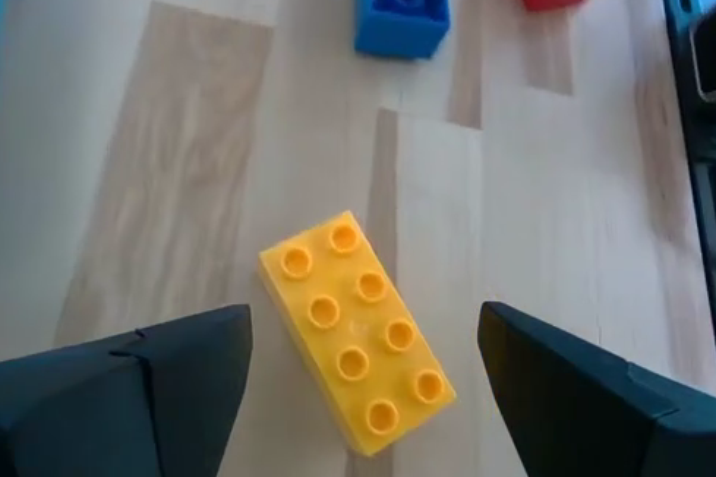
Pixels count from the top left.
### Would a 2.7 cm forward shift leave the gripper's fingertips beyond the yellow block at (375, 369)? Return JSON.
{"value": true}

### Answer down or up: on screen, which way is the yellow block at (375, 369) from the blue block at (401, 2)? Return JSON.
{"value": "down"}

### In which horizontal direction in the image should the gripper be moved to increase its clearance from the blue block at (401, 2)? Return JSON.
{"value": "left"}

